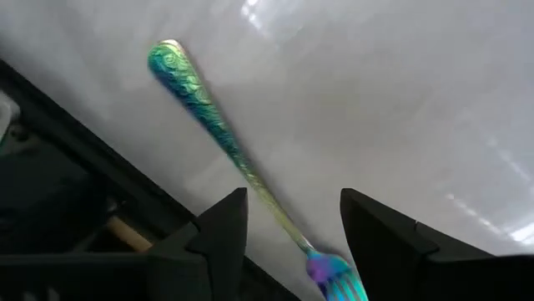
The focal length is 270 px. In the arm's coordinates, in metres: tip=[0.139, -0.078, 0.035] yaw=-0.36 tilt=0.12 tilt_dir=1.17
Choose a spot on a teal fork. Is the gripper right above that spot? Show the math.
Teal fork: at (219, 137)
Spot straight below the gripper: (286, 165)
Error right in the image ≈ -0.039 m
Error up in the image ≈ 0.018 m
Image right, in the arm's axes = (cos(yaw), sin(yaw)) = (cos(-0.36), sin(-0.36)) = (0.936, -0.352)
Image up, in the arm's axes = (-sin(yaw), cos(yaw)) = (0.352, 0.936)
Move = error right · image right + error up · image up = -0.039 · (0.936, -0.352) + 0.018 · (0.352, 0.936) = (-0.030, 0.031) m
Target = tip + move = (0.139, -0.078) + (-0.030, 0.031) = (0.109, -0.047) m
Distance to move = √((-0.030)² + 0.031²) = 0.043 m
Lined up (within 0.02 m)? 0.043 ≥ 0.02, so no
